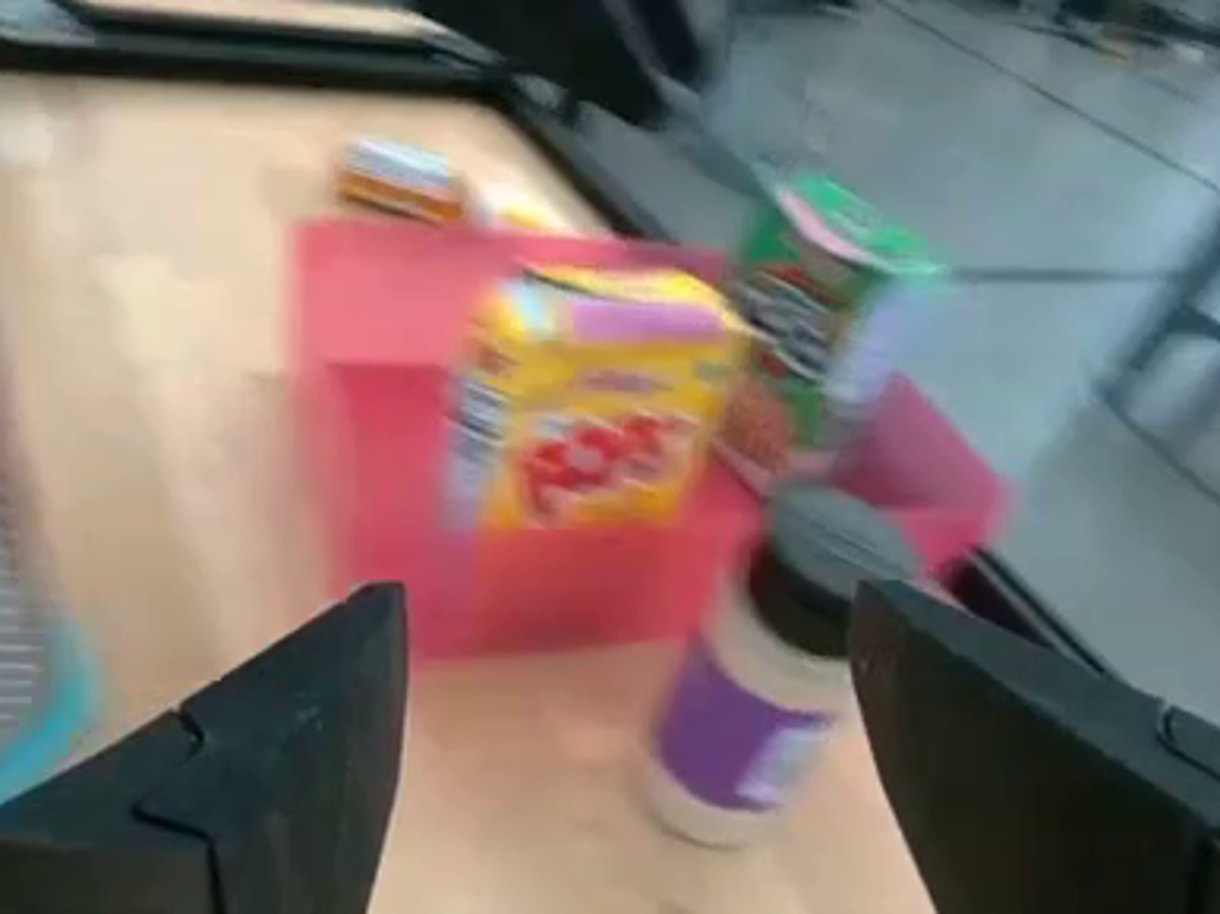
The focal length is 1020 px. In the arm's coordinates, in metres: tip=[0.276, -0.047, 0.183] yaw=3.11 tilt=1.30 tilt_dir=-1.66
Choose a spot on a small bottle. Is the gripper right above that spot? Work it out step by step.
Small bottle: pixel (758, 704)
Where the gripper would land: below the image
Error right in the image ≈ 0.080 m
Error up in the image ≈ 0.105 m
Image right, in the arm's axes = (cos(yaw), sin(yaw)) = (cos(3.11), sin(3.11)) = (-1.000, 0.032)
Image up, in the arm's axes = (-sin(yaw), cos(yaw)) = (-0.032, -1.000)
Move = error right × image right + error up × image up = 0.080 × (-1.000, 0.032) + 0.105 × (-0.032, -1.000) = (-0.083, -0.102) m
Goal = tip + move = (0.276, -0.047) + (-0.083, -0.102) = (0.193, -0.149) m
Distance to move = √((-0.083)² + (-0.102)²) = 0.132 m
Lined up (within 0.02 m)? 0.132 ≥ 0.02, so no
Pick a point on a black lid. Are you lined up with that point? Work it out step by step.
Black lid: pixel (833, 546)
Where the gripper would land: below the image
Error right in the image ≈ 0.087 m
Error up in the image ≈ 0.121 m
Image right, in the arm's axes = (cos(yaw), sin(yaw)) = (cos(3.11), sin(3.11)) = (-1.000, 0.032)
Image up, in the arm's axes = (-sin(yaw), cos(yaw)) = (-0.032, -1.000)
Move = error right × image right + error up × image up = 0.087 × (-1.000, 0.032) + 0.121 × (-0.032, -1.000) = (-0.091, -0.118) m
Goal = tip + move = (0.276, -0.047) + (-0.091, -0.118) = (0.185, -0.165) m
Distance to move = √((-0.091)² + (-0.118)²) = 0.149 m
Lined up (within 0.02 m)? 0.149 ≥ 0.02, so no
